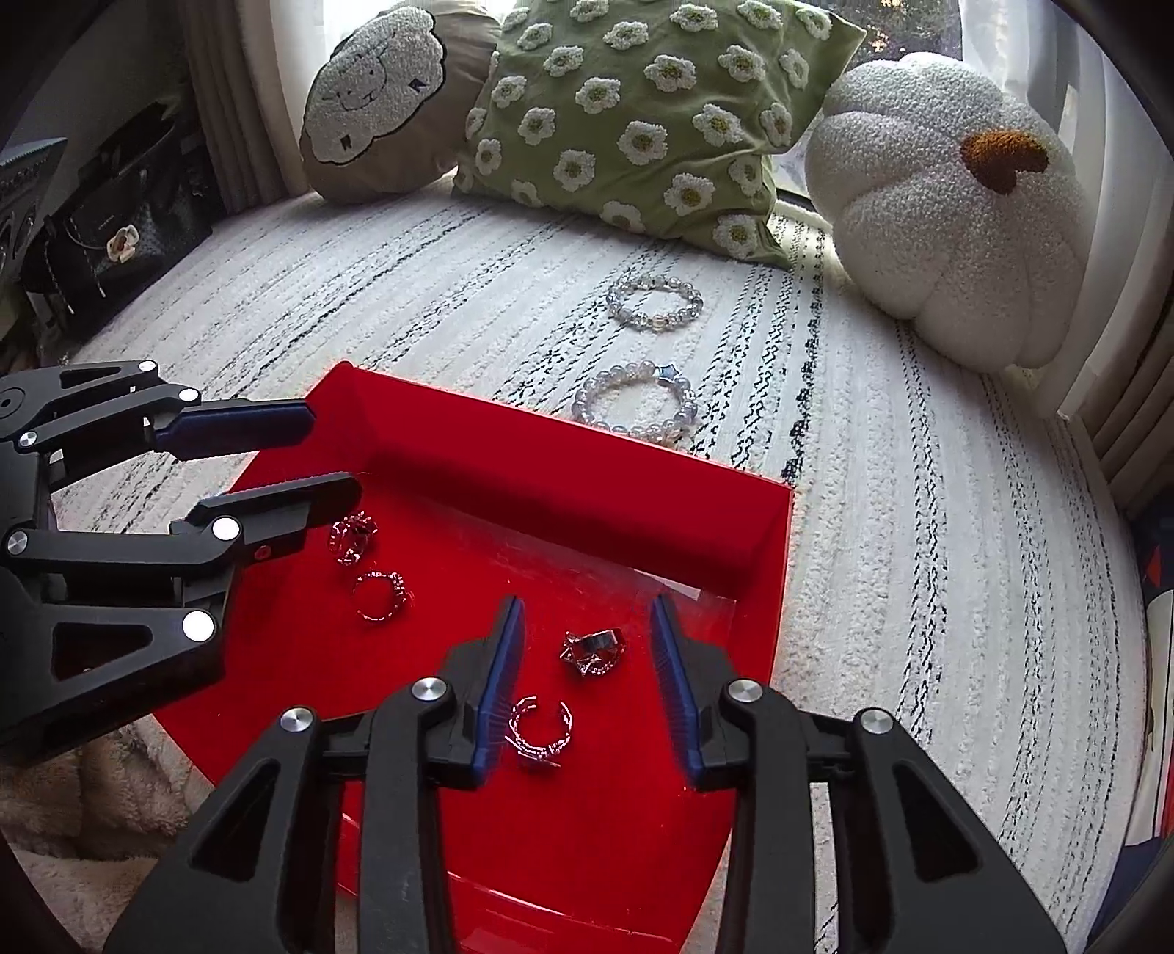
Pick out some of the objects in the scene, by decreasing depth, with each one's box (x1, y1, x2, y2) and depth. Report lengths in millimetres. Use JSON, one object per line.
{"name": "clear bead bracelet", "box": [605, 274, 703, 332], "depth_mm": 311}
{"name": "clear bead bracelet", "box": [571, 360, 699, 446], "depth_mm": 234}
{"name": "red tray", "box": [157, 363, 792, 954], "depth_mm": 209}
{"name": "silver ring", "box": [351, 571, 412, 624], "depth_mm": 177}
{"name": "silver ring", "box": [559, 628, 626, 677], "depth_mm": 163}
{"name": "silver ring", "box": [506, 696, 573, 768], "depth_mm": 140}

